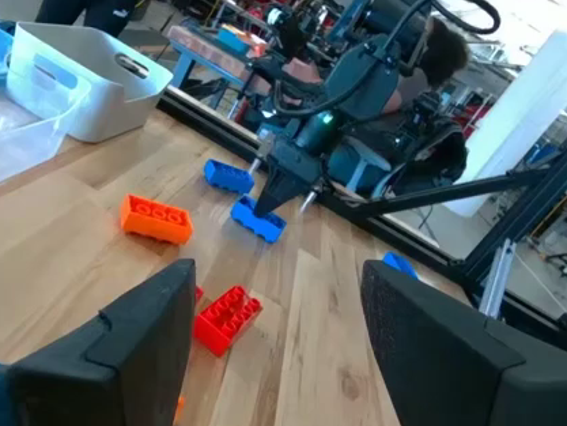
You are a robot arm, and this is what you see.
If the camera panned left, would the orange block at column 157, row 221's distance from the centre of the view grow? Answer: No.
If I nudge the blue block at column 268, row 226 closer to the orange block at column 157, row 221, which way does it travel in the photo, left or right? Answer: Left.
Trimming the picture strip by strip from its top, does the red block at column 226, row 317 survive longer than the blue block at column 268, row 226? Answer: Yes.
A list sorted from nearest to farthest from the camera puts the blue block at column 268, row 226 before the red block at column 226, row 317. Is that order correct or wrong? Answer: Wrong.
